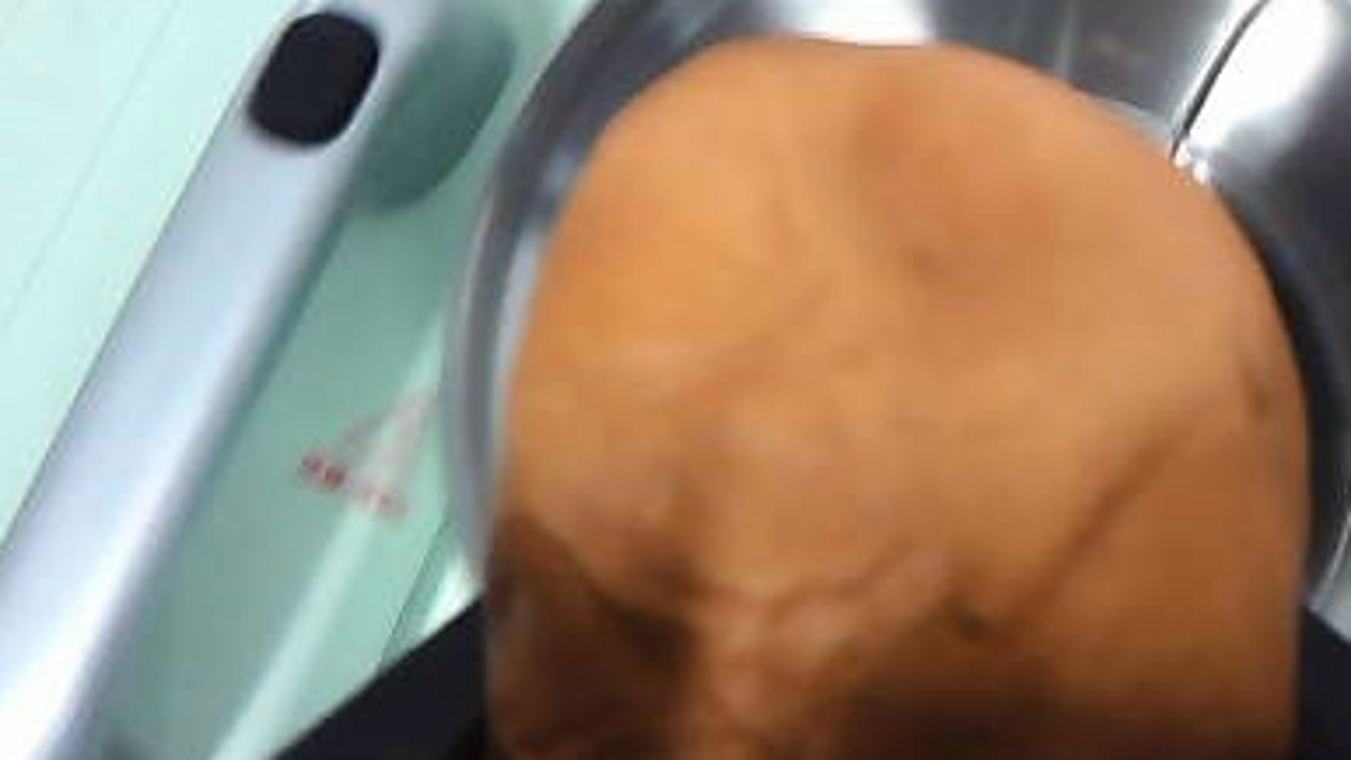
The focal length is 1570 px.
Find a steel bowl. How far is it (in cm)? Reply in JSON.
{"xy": [1324, 57], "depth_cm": 22.3}
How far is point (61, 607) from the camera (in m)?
0.212
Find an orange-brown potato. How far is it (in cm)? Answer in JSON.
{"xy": [894, 579], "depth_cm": 7.5}
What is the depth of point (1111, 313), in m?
0.082
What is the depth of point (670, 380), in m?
0.079
